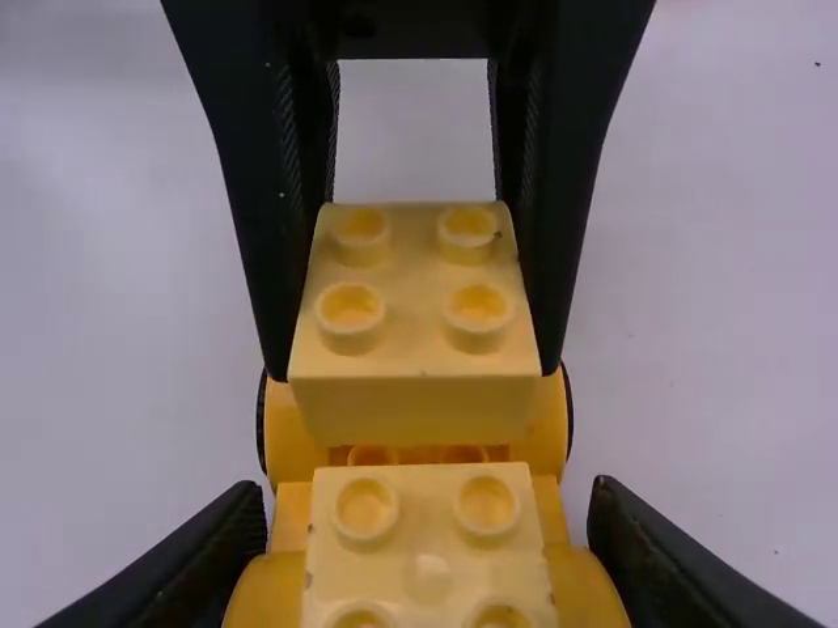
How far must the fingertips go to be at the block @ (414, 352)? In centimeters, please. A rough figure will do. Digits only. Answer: 4
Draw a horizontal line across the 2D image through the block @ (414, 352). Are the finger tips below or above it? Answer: below
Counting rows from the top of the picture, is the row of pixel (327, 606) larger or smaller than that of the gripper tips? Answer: larger
